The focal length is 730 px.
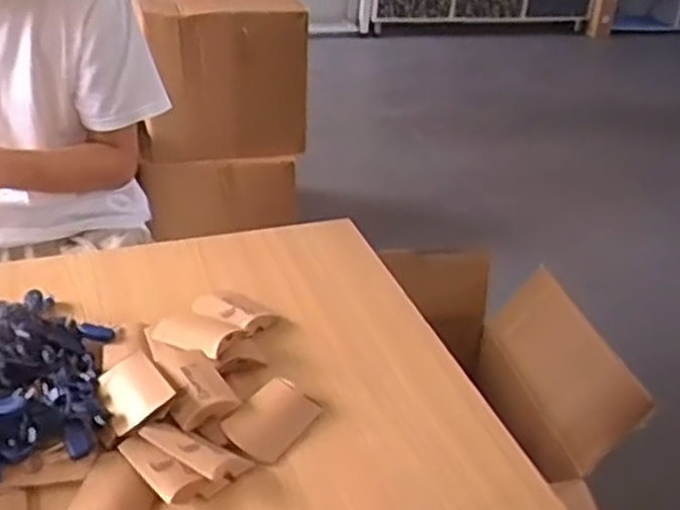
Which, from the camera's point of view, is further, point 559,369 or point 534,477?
point 559,369

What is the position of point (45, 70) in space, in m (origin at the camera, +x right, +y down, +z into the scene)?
(-0.443, -0.278, 1.124)

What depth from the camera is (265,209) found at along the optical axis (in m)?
1.98

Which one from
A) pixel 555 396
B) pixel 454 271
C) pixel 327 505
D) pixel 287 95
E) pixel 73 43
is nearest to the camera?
pixel 327 505

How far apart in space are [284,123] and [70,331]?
1265 mm

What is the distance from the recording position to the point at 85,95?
44.92 inches

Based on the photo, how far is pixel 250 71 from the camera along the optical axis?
1871 mm

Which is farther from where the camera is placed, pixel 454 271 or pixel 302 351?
pixel 454 271

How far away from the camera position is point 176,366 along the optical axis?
0.69 metres

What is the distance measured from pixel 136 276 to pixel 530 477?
0.49 m

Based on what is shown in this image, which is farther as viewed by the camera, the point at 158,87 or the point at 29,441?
the point at 158,87

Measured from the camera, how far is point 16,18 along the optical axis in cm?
108.7

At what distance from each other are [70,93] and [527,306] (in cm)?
85.5

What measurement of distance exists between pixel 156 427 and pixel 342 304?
0.888 feet

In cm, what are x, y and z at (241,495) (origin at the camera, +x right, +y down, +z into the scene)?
(-8.1, 19.8, 60.7)

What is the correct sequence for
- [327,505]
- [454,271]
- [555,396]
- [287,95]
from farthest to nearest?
[287,95] > [454,271] > [555,396] > [327,505]

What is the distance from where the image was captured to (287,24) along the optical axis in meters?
1.82

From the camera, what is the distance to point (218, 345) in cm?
71.7

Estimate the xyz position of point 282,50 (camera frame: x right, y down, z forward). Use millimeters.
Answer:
(-144, -518, 1854)

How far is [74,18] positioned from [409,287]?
73.1 centimetres

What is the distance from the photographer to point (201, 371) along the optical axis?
2.253ft

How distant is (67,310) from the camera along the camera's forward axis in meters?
0.80

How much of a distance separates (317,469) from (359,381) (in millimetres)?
118
